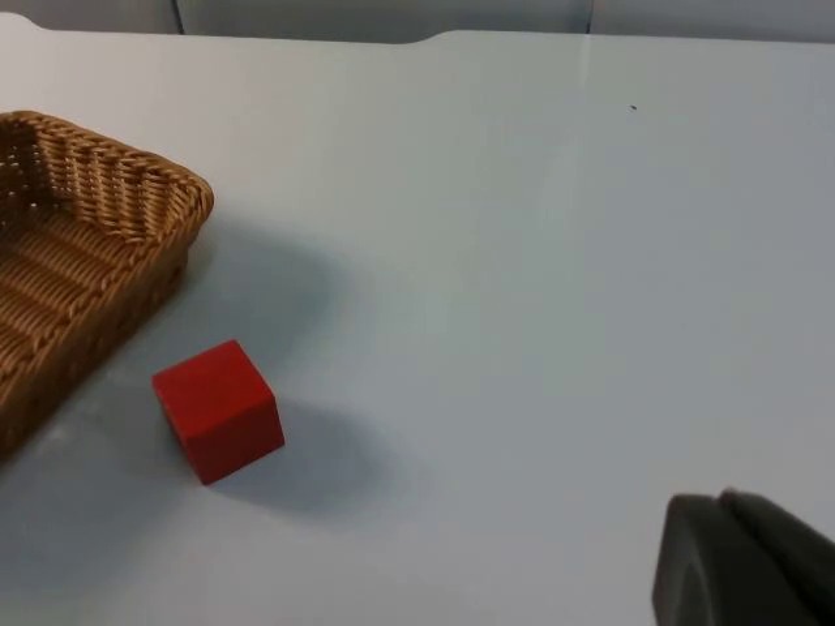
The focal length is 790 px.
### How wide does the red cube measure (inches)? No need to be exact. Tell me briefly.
It's about 2 inches across.

